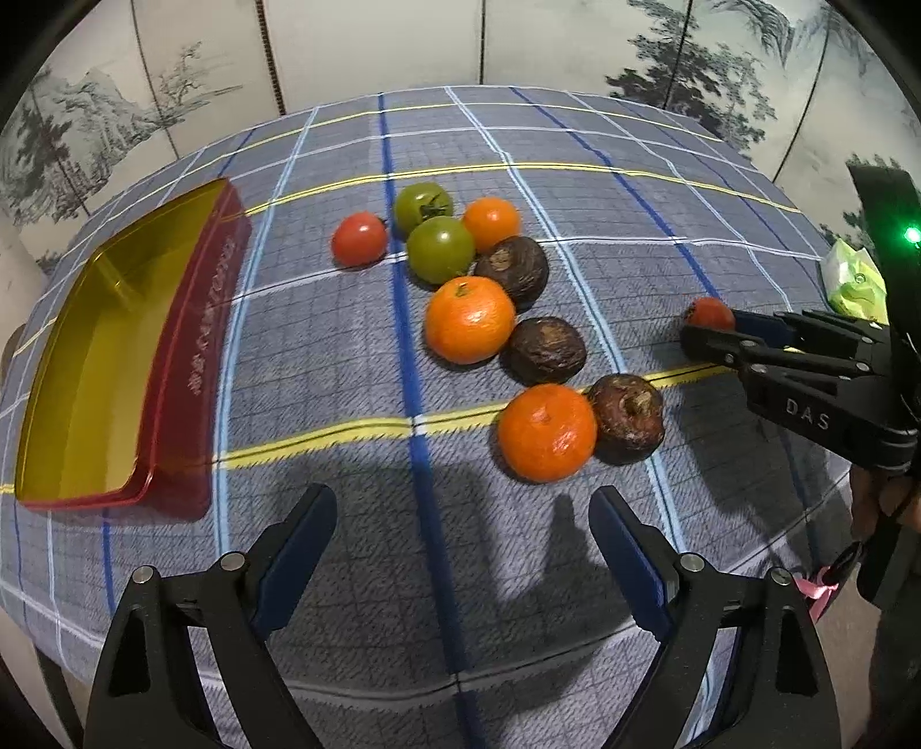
camera proximity the red tomato near column 360, row 240 vs the brown fruit near column 625, row 401: brown fruit
the tangerine near column 548, row 427 - width (metres): 0.037
